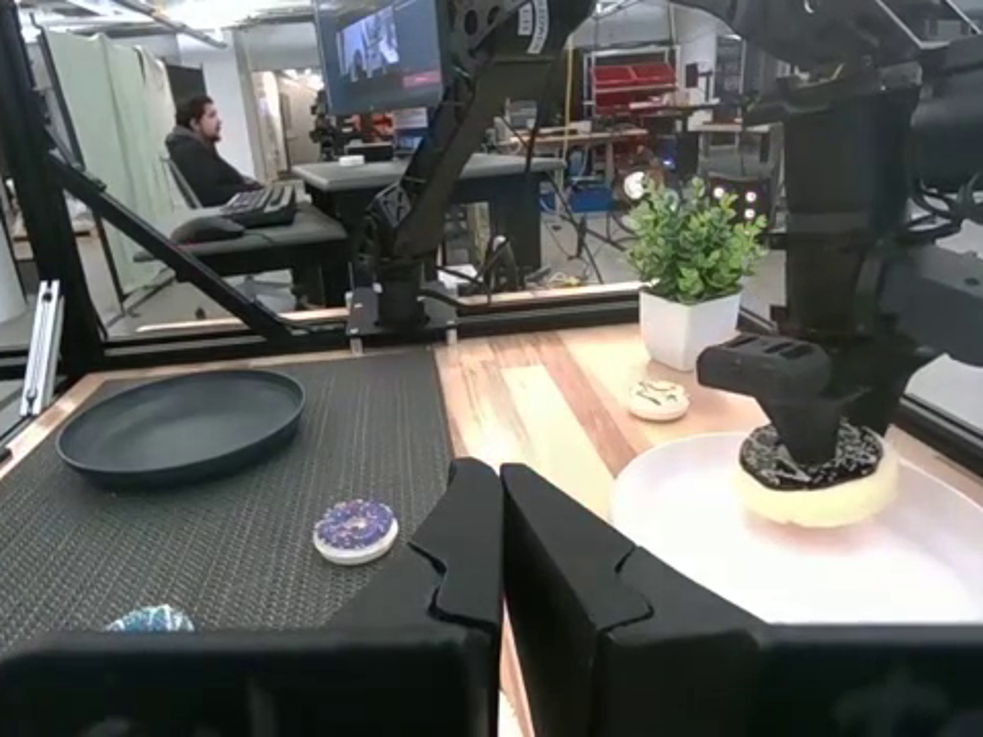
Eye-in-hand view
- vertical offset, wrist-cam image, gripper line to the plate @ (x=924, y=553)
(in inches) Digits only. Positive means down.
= +5.9
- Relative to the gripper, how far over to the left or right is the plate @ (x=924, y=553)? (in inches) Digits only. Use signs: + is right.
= +9.5
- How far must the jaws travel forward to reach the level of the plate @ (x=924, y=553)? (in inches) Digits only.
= 7.6
